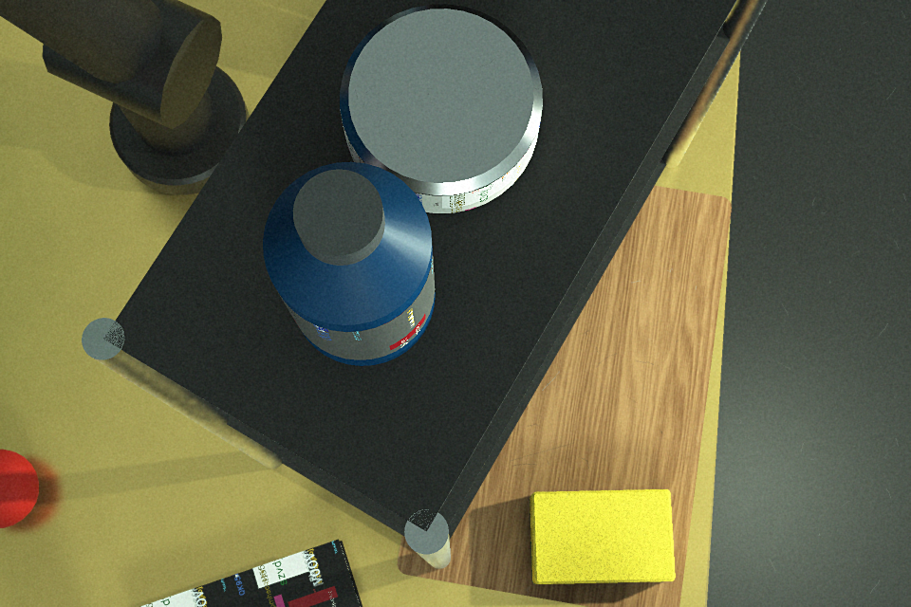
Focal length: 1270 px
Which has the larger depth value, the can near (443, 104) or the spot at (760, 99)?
the spot at (760, 99)

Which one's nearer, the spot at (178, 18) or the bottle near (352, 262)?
the bottle near (352, 262)

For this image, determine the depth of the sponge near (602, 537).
100.4 centimetres

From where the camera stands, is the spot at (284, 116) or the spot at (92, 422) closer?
the spot at (284, 116)

